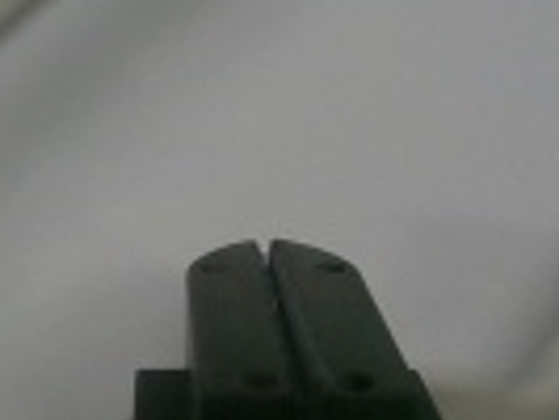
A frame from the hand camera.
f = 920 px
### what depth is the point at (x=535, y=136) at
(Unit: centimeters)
roughly 13.4 centimeters

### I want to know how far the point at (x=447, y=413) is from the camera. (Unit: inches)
roughly 5.0 inches

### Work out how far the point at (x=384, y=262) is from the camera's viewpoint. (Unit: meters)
roughly 0.132 meters

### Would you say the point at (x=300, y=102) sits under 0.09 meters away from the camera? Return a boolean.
false

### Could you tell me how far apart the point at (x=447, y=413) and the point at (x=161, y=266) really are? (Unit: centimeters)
roughly 4.6 centimeters

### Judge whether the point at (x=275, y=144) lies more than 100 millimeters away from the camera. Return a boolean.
true

